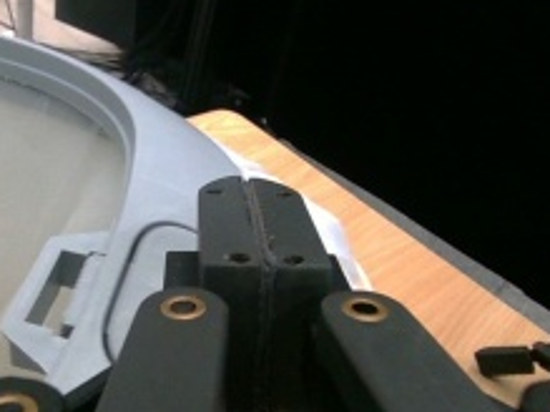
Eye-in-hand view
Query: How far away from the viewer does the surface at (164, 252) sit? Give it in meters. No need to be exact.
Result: 0.10 m.
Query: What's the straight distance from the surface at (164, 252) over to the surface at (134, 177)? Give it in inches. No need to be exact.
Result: 1 in.
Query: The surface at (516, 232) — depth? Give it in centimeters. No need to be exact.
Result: 106 cm.
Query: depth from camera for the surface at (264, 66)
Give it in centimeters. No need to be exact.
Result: 150 cm.
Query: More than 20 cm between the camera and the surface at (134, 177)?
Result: No.
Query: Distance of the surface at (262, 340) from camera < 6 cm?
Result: No.
